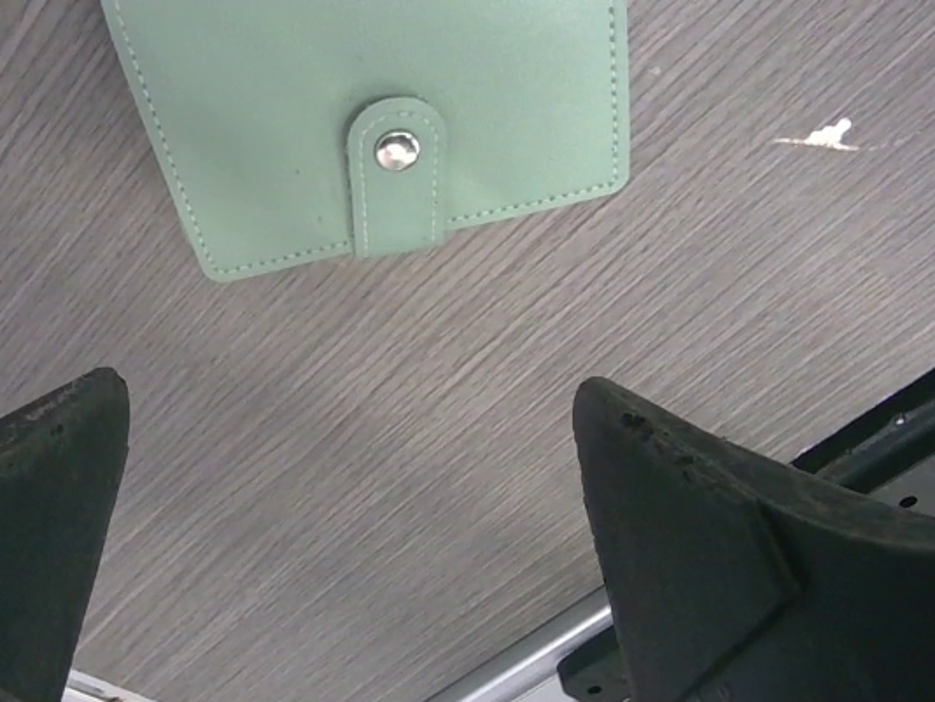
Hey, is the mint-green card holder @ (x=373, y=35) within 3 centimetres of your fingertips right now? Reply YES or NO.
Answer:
NO
